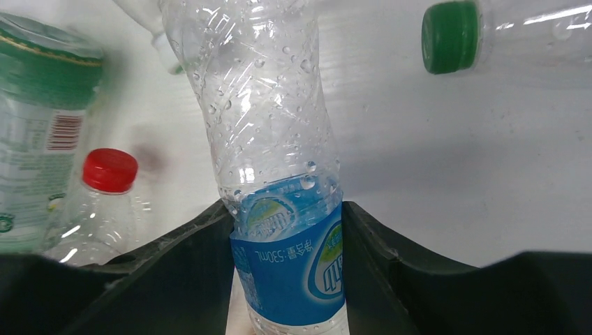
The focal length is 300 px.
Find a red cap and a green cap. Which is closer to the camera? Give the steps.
Red cap: at (109, 170), depth ≈ 19.1 cm
Green cap: at (451, 17), depth ≈ 12.9 cm
Comparison: 12.9 < 19.1
Closer: green cap
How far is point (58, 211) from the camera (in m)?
0.222
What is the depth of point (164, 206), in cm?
23.7
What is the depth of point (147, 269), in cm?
6.1
